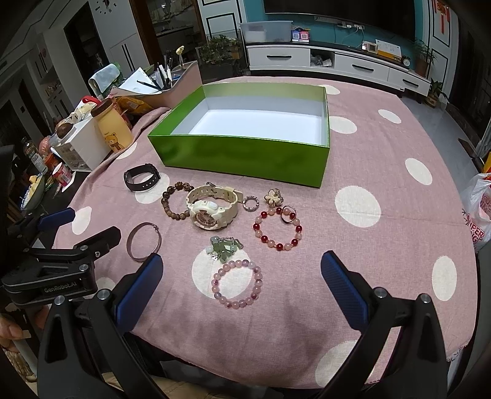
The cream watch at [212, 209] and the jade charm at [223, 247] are 4.6 centimeters apart.
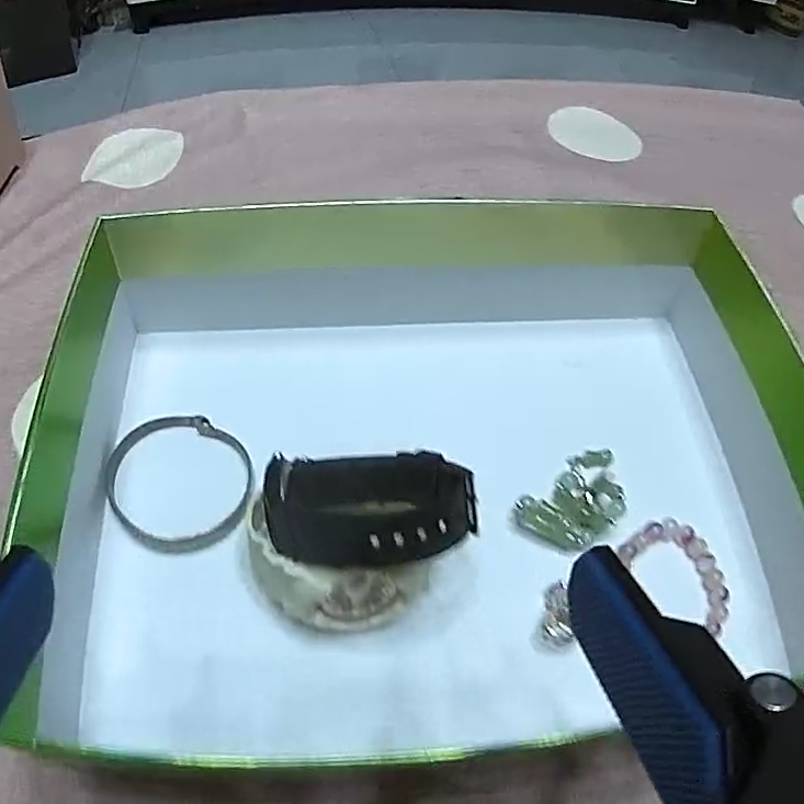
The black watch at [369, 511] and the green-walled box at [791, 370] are 17.4 centimeters apart.
